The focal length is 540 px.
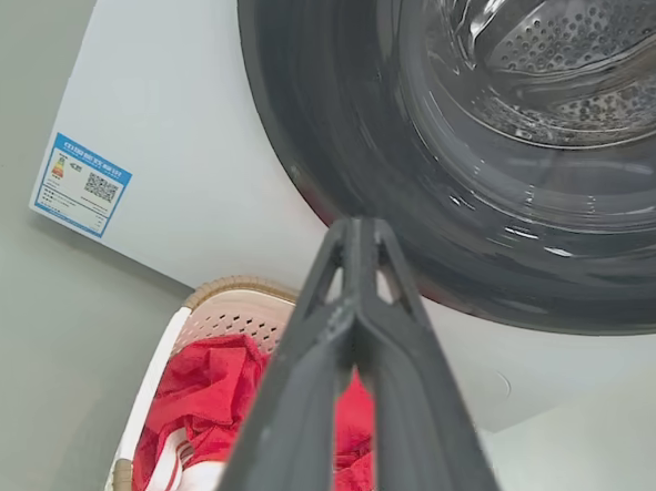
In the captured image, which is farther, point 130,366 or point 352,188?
point 130,366

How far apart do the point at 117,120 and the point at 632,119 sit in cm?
40.8

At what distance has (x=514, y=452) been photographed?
0.80 metres

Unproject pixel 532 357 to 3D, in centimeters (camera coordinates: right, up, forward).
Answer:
(22.0, -12.0, 57.5)

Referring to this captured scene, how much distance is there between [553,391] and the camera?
0.62 meters

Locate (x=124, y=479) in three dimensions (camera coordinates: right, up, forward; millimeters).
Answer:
(-134, -155, 369)

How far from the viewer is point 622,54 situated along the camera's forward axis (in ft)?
1.21

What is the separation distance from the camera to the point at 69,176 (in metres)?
0.49

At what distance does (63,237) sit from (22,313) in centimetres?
9.4

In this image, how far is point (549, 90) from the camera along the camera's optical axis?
39.6cm

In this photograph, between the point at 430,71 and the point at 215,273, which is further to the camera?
the point at 215,273

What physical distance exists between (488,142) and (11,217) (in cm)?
46.6

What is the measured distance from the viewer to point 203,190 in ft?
1.54

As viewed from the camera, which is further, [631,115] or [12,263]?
[12,263]

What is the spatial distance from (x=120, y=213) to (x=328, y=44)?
10.85 inches

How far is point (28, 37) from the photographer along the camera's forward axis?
679 millimetres

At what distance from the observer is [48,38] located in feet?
2.29

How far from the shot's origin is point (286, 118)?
37.8 cm

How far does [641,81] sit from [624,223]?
0.384 feet

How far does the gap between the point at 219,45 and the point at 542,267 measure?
0.32 metres

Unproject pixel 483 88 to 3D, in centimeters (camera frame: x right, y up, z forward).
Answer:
(11.8, 11.9, 39.7)
